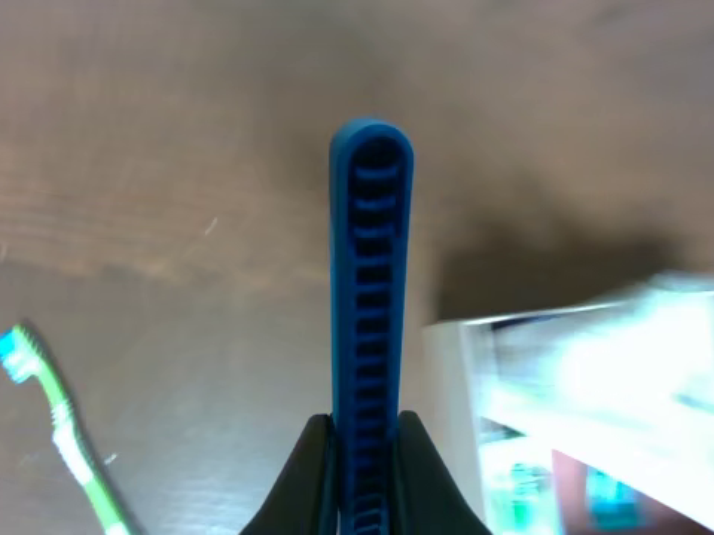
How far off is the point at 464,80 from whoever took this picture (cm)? 37.6cm
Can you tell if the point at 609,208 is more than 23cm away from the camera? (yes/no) Yes
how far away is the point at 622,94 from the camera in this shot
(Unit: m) 0.391m
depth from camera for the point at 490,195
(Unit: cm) 36.5cm
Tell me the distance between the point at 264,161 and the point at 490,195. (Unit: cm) 16.9cm
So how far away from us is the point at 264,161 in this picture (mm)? 348mm
